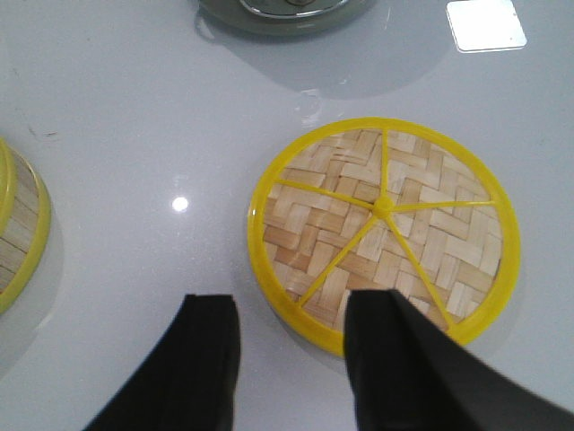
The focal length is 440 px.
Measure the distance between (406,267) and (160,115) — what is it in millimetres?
288

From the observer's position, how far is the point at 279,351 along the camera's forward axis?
342 millimetres

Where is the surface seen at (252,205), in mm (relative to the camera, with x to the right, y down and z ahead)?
(-27, 0, 382)

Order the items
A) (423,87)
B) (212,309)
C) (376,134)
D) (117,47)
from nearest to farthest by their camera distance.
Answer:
1. (212,309)
2. (376,134)
3. (423,87)
4. (117,47)

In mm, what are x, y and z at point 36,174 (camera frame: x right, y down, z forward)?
(-231, -28, 415)

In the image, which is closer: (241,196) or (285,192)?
(285,192)

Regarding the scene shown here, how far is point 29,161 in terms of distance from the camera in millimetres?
439

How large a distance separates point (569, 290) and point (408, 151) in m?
0.17

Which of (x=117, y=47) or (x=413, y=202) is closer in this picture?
(x=413, y=202)

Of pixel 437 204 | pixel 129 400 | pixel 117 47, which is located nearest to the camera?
pixel 129 400

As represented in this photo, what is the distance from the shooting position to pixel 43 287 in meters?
0.38

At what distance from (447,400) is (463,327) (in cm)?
28.0

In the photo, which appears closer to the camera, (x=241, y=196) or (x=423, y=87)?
(x=241, y=196)

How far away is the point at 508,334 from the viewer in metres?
0.34

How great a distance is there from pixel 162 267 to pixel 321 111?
0.712 feet

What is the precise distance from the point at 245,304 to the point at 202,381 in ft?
0.94

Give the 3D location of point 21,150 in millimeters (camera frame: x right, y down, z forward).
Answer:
(-262, -55, 445)

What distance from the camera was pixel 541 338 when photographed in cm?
33.7

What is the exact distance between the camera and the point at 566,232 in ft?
1.24

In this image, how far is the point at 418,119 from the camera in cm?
43.9

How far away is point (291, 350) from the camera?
0.34 metres

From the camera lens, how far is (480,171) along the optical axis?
0.39m

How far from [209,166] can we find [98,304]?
15.6 centimetres
